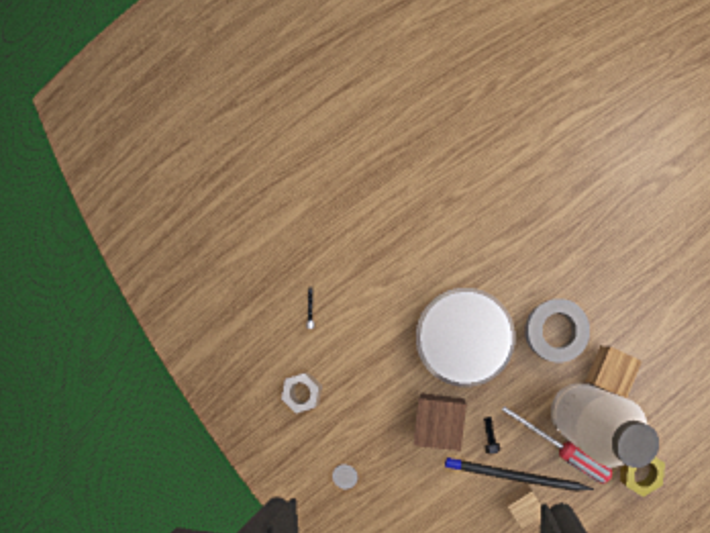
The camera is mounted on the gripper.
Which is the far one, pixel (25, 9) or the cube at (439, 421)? Looks like pixel (25, 9).
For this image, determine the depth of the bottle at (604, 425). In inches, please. 12.2 in or so.
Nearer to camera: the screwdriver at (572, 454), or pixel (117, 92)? Closer: the screwdriver at (572, 454)
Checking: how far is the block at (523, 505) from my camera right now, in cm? Its depth is about 40.7 cm.
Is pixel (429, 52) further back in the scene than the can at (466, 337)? Yes.
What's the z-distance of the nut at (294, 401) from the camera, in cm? Maybe 46.6 cm.
